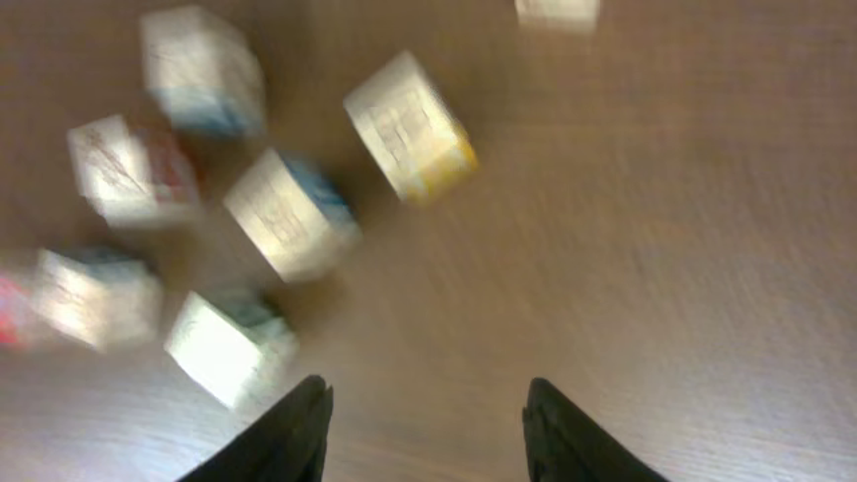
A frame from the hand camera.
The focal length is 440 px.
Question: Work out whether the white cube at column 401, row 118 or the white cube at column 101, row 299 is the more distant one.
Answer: the white cube at column 101, row 299

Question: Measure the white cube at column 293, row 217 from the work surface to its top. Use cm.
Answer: approx. 3.1 cm

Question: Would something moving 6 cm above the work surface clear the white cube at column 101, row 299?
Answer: yes

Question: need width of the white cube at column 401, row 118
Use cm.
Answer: approx. 3.0 cm

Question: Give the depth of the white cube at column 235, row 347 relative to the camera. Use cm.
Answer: approx. 17.1 cm

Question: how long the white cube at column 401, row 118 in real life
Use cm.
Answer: approx. 5.8 cm

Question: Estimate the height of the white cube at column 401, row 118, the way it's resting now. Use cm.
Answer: approx. 3.2 cm

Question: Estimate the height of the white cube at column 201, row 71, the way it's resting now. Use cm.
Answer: approx. 3.2 cm

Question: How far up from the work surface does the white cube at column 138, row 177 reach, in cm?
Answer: approx. 3.1 cm

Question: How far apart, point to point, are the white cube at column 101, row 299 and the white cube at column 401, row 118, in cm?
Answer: approx. 16.1 cm

